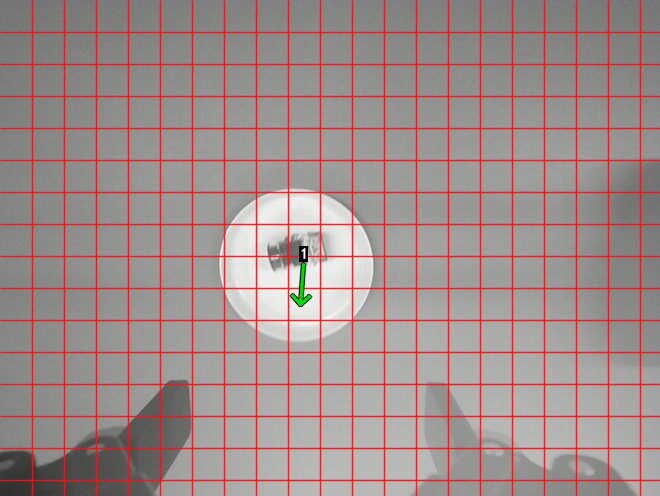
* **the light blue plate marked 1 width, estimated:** 18.9 centimetres
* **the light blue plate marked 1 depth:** 50.6 centimetres
